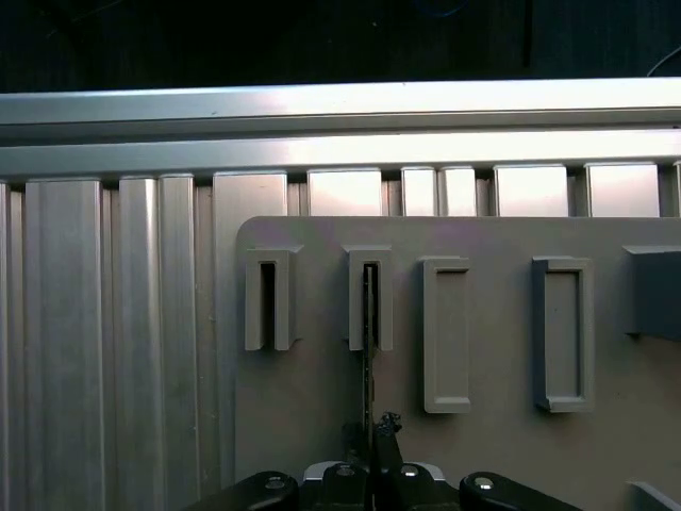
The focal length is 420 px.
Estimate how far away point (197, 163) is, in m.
0.18
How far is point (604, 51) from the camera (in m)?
1.05
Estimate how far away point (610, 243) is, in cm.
17.3
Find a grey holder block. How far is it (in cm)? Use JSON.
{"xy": [561, 279], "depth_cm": 16.2}
